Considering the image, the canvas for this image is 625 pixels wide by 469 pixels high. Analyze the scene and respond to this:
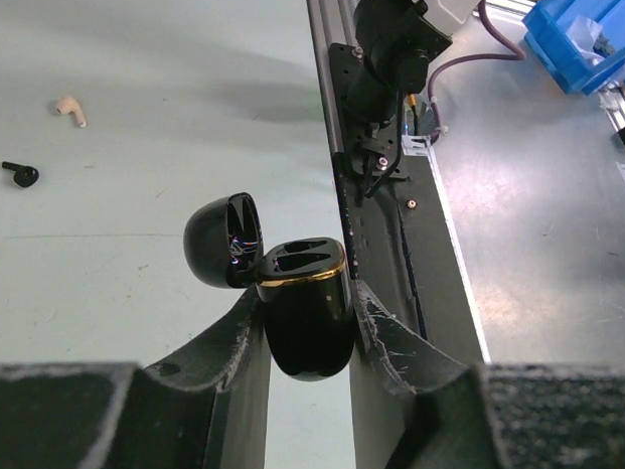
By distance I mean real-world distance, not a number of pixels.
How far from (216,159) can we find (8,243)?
0.607 feet

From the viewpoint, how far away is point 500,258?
0.480 metres

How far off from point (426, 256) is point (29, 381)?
1.426ft

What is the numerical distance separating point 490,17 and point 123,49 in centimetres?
58.9

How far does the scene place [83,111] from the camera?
402mm

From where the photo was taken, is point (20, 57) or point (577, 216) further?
point (577, 216)

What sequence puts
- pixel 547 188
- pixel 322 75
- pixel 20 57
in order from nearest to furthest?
pixel 20 57, pixel 322 75, pixel 547 188

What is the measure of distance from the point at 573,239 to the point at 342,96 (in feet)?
1.107

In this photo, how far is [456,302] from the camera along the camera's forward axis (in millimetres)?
430

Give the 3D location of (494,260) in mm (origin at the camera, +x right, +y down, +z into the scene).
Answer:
(202, 28, 476)

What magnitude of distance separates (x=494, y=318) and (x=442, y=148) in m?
0.215

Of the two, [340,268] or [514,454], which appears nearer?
[514,454]

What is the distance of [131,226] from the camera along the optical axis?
0.368 metres

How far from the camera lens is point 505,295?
1.505 ft

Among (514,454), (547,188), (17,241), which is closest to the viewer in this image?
(514,454)

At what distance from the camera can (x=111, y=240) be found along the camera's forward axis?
357 millimetres

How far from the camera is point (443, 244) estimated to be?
0.460 metres

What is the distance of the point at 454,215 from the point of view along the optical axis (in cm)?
48.7

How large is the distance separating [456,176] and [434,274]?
5.66 inches

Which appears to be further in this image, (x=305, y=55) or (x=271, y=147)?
(x=305, y=55)

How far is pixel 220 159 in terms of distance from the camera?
0.425 metres

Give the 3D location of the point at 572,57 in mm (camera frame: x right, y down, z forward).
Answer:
(401, -273, 657)

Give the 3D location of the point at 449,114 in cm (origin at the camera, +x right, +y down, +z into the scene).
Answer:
(18.0, -15.9, 56.7)
